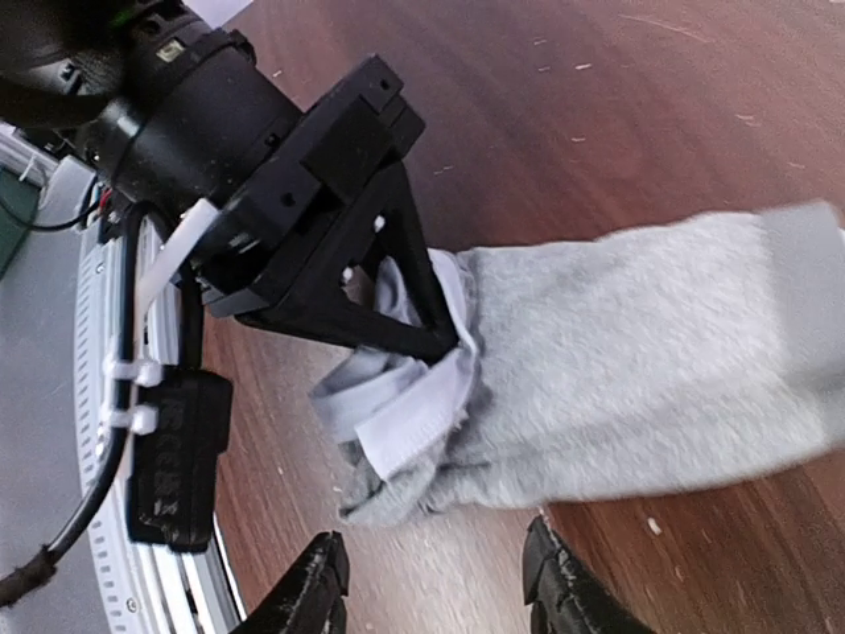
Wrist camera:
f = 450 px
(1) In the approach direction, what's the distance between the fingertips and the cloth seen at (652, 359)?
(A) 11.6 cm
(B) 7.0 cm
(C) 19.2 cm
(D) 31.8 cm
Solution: B
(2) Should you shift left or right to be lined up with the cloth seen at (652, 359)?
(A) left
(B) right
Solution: B
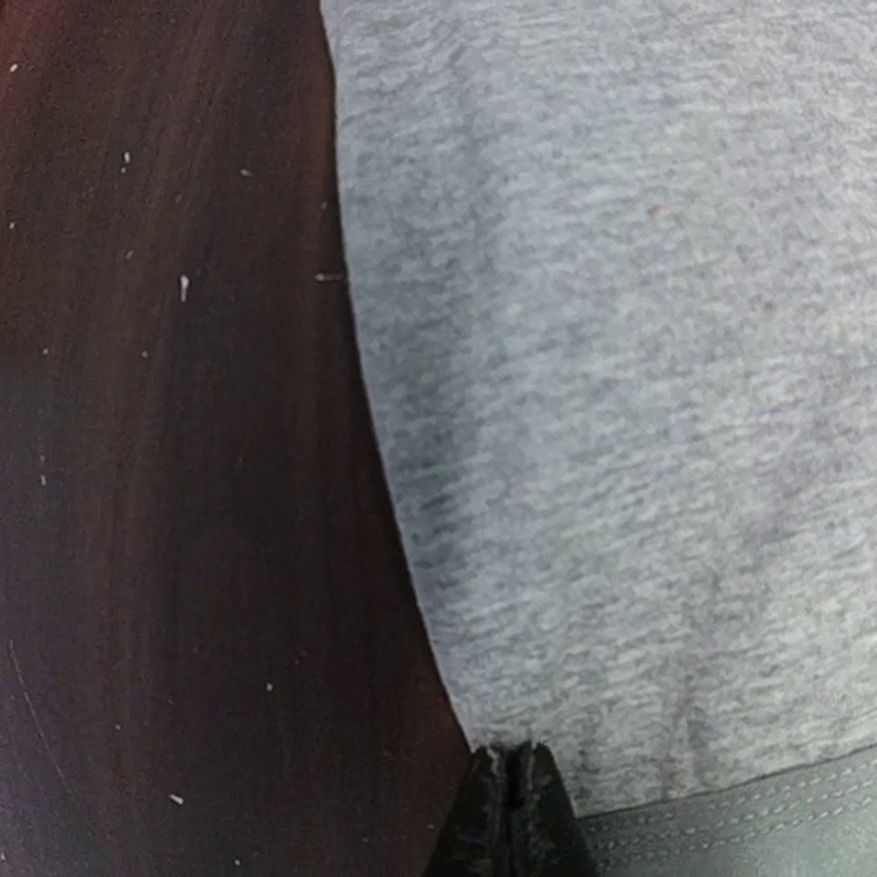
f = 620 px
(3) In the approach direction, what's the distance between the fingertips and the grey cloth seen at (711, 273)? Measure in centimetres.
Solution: 1.9 cm
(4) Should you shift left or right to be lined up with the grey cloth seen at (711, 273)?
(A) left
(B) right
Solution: B
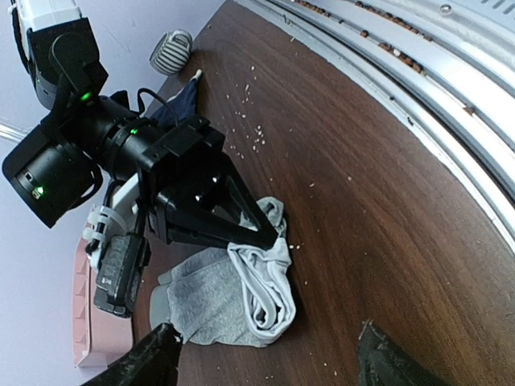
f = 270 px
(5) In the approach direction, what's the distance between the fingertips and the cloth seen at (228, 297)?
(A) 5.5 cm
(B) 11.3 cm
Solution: B
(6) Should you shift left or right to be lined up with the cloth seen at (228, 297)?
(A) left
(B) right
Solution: A
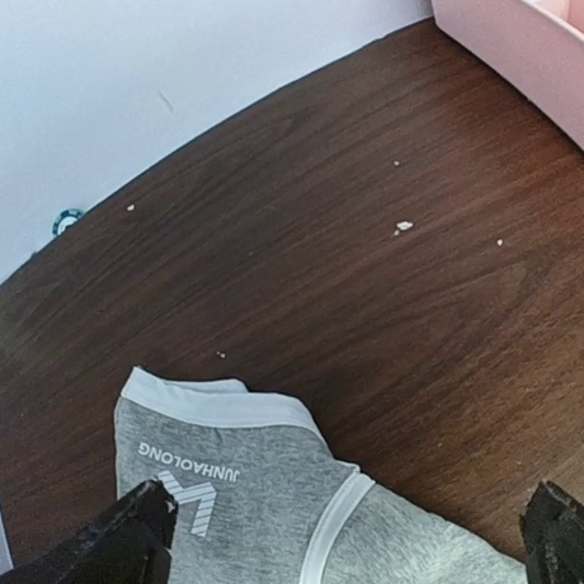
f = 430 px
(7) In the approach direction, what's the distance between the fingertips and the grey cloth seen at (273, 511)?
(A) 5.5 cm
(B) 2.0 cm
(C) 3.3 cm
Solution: A
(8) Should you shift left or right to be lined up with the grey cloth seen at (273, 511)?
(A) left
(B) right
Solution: A
